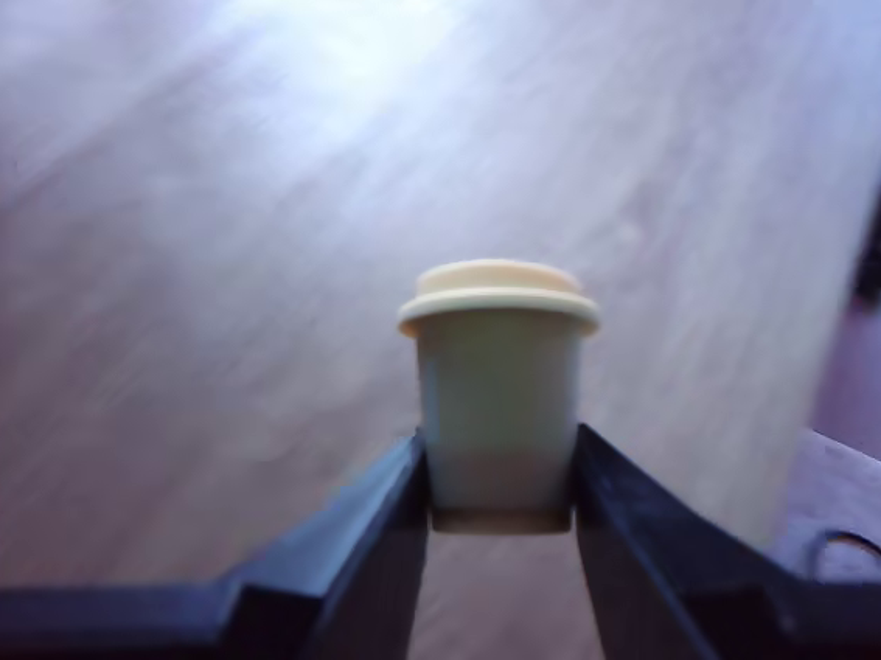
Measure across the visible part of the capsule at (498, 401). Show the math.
Actual span ≈ 4.4 cm
Edge pixels: (498, 260), (498, 533)
Apparent span = 533 - 260 = 273 px
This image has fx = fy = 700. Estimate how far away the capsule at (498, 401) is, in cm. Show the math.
Distance = focal length * actual span / apparent span = 700 * 4.4 / 273 = 11.3 cm
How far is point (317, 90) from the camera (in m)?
0.367
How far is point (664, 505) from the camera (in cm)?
9.7
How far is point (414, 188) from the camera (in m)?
0.319
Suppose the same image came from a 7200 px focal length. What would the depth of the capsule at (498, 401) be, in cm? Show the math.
Distance = focal length * actual span / apparent span = 7200 * 4.4 / 273 = 116.0 cm
